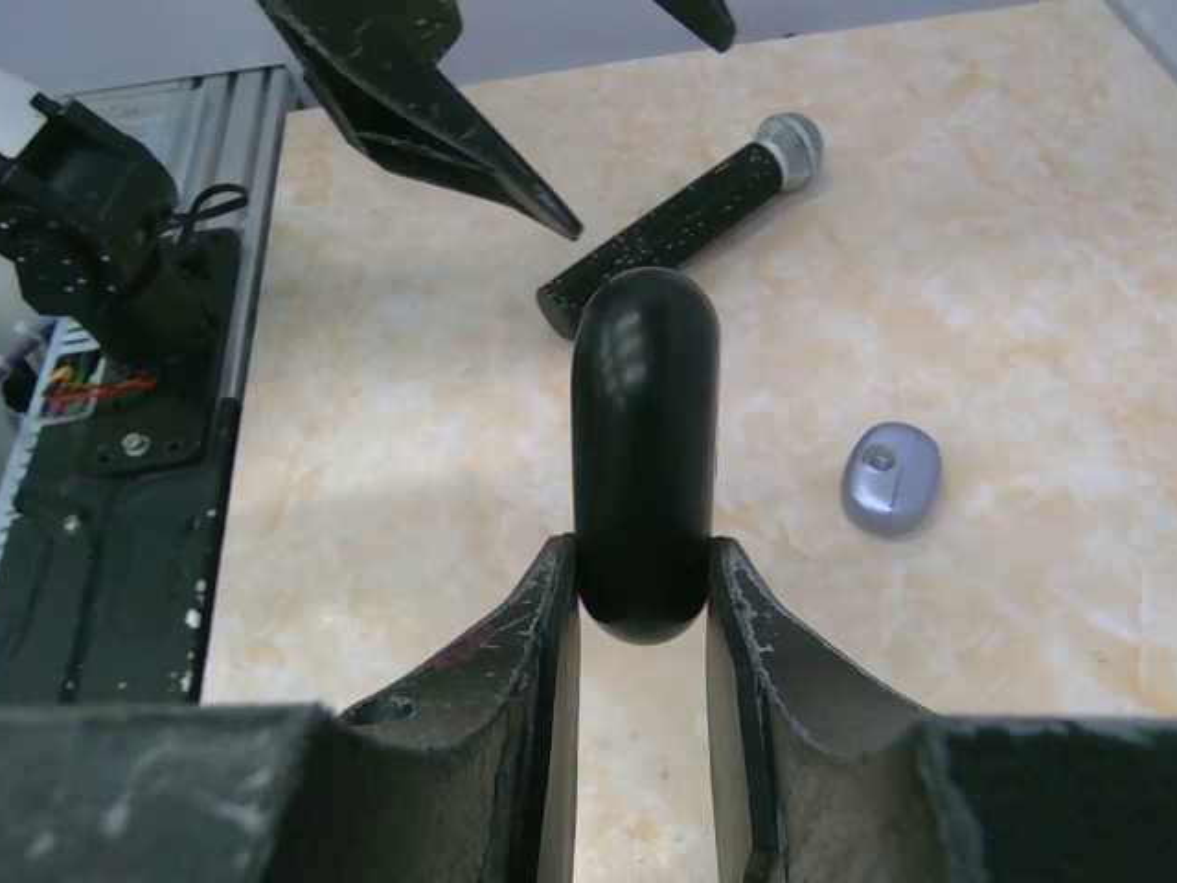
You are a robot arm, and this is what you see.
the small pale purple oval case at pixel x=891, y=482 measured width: 4.6 centimeters.
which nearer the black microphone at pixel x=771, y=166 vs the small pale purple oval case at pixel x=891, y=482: The small pale purple oval case.
